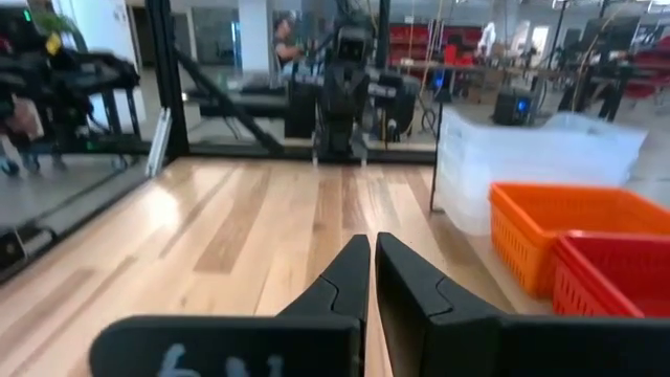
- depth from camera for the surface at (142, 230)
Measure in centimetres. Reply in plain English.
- The surface at (142, 230) lies at roughly 48.1 cm from the camera.
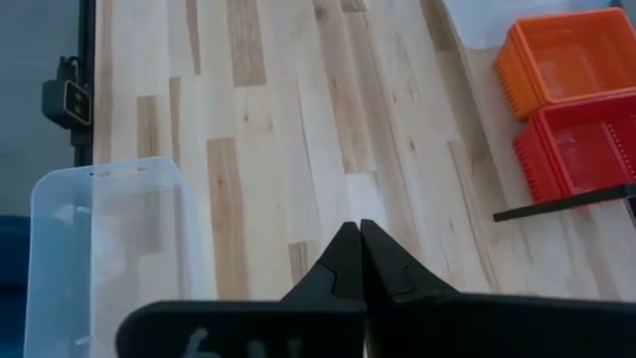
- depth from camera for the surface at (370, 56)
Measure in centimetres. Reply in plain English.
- The surface at (370, 56) lies at roughly 49.5 cm from the camera.
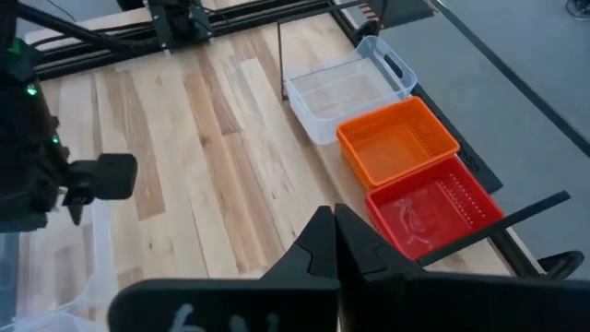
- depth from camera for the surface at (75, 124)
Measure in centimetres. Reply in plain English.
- The surface at (75, 124) lies at roughly 60.9 cm from the camera.
